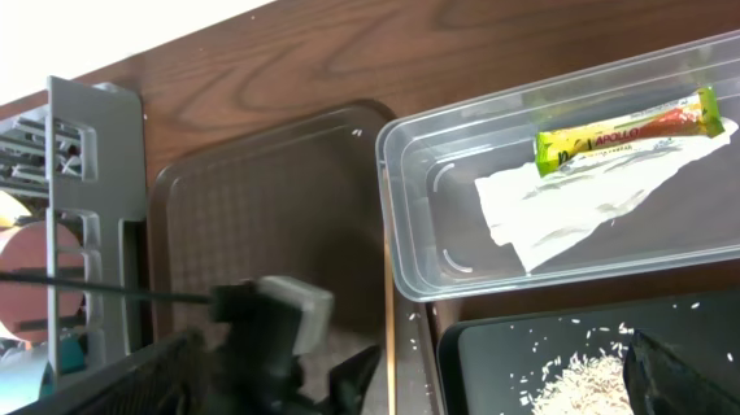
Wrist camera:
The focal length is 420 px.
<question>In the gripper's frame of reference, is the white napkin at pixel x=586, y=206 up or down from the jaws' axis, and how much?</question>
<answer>Shift 0.067 m down.</answer>
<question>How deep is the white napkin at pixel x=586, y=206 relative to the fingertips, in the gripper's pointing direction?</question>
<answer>Looks like 0.239 m.</answer>
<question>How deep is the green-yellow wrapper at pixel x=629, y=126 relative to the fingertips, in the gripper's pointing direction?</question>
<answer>Looks like 0.253 m.</answer>
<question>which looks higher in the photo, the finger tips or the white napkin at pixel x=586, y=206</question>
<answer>The white napkin at pixel x=586, y=206 is higher in the photo.</answer>
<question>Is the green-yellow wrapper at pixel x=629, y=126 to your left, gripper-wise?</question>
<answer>no</answer>
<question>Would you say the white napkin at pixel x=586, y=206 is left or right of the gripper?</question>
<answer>Looks like right.</answer>
